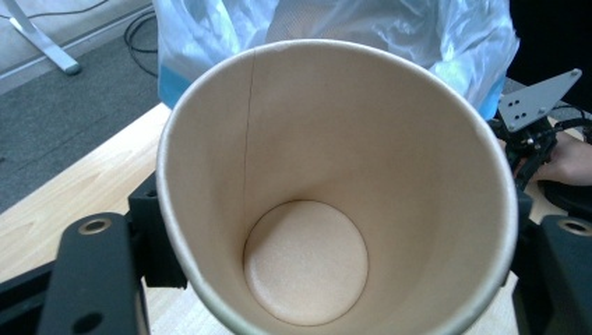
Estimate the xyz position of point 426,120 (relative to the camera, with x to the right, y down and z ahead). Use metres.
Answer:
(0.039, -0.014, 0.091)

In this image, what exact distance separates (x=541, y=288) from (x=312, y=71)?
82mm

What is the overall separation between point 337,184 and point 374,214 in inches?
0.93

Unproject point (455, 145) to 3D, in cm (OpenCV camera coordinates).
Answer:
(4.4, -0.6, 8.4)

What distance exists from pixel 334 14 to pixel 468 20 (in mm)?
143

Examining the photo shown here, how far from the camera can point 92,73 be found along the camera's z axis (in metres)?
1.386

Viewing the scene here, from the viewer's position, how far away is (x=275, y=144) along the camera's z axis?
121mm

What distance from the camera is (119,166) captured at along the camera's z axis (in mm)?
424

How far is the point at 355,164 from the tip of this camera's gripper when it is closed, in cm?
2.3

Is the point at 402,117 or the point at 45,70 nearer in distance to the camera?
the point at 402,117

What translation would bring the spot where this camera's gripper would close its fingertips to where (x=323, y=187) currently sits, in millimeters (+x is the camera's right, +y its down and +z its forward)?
(4, 8, 42)

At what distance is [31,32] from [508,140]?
1.966m

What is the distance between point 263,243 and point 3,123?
5.172 ft

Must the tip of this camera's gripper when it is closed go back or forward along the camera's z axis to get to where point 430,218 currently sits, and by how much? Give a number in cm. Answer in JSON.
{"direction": "back", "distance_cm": 1.9}

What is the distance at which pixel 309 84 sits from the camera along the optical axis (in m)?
0.101

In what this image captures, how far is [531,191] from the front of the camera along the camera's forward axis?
1.472 ft

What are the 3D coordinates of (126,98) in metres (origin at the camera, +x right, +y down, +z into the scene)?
(-0.744, -0.304, 1.320)

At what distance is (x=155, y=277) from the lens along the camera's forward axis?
82 millimetres

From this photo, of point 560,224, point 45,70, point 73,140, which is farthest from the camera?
point 45,70

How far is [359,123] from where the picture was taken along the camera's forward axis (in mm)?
111

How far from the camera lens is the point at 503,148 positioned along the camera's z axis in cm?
42.5

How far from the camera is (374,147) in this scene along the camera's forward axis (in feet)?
0.373

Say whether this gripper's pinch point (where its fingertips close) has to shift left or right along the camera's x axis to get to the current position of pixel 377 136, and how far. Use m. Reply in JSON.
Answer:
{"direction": "right", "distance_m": 0.020}

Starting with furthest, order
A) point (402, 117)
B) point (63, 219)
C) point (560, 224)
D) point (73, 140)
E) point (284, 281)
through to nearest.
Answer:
point (73, 140) → point (63, 219) → point (284, 281) → point (402, 117) → point (560, 224)

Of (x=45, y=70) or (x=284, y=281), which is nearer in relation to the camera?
(x=284, y=281)
